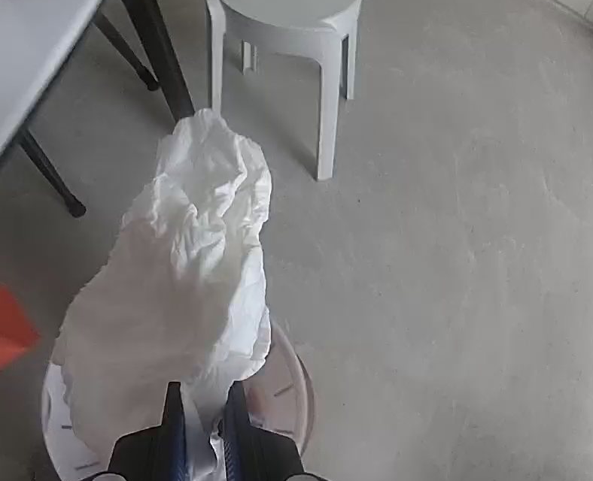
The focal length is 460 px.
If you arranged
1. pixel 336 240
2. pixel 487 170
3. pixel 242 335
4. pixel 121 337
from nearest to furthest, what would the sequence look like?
pixel 242 335 → pixel 121 337 → pixel 336 240 → pixel 487 170

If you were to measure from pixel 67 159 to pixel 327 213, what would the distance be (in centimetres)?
66.6

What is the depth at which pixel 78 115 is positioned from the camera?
113.3 centimetres

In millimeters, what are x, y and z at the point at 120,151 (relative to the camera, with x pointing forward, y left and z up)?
(1090, 431, 230)

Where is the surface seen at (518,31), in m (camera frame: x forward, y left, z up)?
(1.419, -0.834, 0.753)

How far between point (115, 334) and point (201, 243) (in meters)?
0.045

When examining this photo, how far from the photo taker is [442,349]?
94.5cm

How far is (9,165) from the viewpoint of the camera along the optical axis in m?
1.060

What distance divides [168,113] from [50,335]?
63.4cm

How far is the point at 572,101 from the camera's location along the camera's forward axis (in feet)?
4.283

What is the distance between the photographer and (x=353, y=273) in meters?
0.999

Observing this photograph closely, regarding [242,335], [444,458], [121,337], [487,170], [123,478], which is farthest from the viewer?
[487,170]

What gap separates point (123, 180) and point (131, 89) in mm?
304

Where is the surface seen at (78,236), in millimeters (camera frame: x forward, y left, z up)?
(987, 498, 15)

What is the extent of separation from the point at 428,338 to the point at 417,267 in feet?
0.528

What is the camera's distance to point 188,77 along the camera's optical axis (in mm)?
1202

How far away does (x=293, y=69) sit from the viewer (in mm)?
1234

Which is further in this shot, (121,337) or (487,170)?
(487,170)

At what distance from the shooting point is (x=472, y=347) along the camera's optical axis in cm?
95.3

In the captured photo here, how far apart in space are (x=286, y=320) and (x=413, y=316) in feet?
0.906

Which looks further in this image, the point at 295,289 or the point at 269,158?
the point at 269,158

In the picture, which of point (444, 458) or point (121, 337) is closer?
point (121, 337)

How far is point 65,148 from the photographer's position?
3.564 feet
